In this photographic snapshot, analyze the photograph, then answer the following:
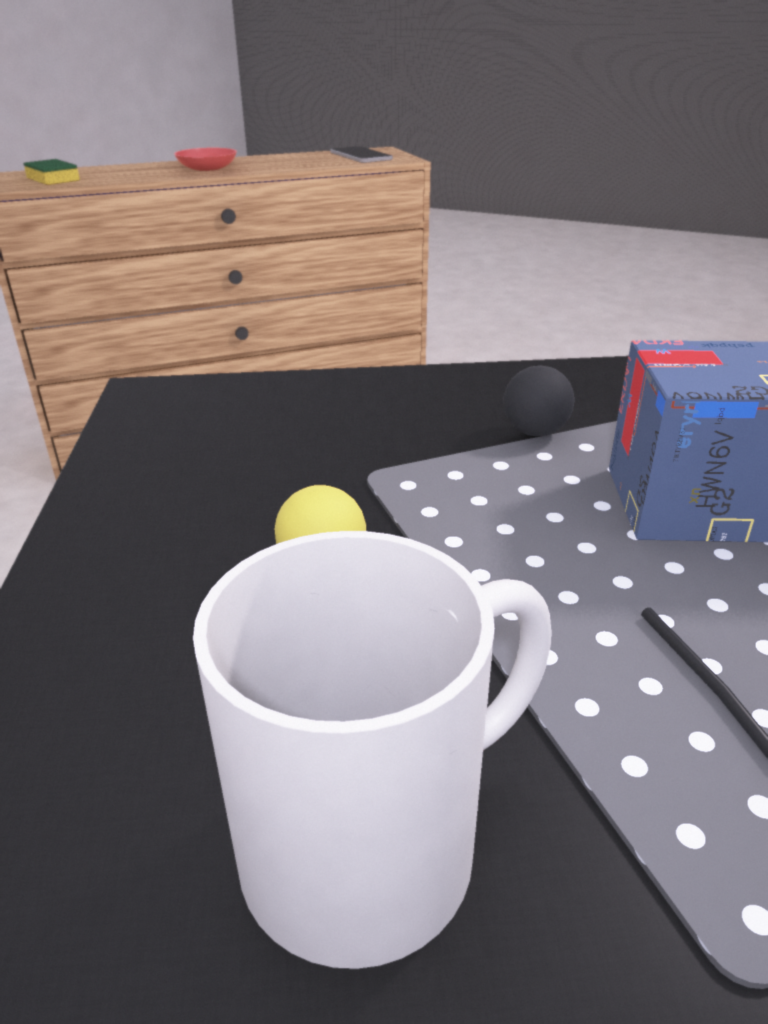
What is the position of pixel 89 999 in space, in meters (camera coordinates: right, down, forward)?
(-0.081, 0.134, 0.211)

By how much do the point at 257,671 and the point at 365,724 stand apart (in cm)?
7.5

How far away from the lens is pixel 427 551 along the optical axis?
8.56 inches

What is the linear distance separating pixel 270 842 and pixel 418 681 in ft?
0.24

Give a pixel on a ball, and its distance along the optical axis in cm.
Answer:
(538, 400), 45.1 cm

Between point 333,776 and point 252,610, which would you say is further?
point 252,610

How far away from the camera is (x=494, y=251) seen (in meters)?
3.15

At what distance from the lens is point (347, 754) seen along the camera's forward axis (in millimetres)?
167

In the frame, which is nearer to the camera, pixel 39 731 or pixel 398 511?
pixel 39 731

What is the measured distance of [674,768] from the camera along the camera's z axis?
0.886ft

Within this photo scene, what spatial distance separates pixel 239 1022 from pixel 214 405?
15.41 inches

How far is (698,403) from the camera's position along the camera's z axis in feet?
1.12

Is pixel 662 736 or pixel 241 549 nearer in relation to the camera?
pixel 662 736

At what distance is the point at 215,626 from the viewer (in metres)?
0.20

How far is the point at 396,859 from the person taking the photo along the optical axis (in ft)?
0.63

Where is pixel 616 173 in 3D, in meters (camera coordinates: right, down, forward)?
(1.031, -1.502, 3.407)

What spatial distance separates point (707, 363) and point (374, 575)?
23.3 cm

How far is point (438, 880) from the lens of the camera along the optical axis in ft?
0.69
